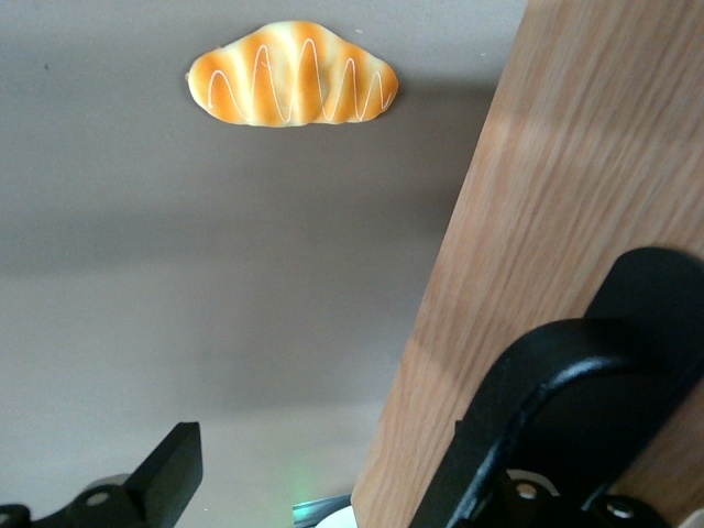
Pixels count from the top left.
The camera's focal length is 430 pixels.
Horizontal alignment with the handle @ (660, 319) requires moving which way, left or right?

I'm going with right.

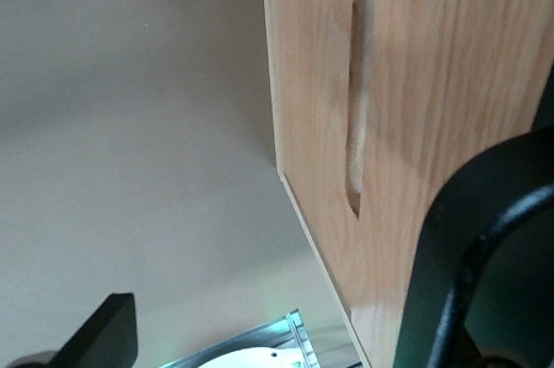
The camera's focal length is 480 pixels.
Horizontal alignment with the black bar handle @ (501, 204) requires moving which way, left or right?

I'm going with right.

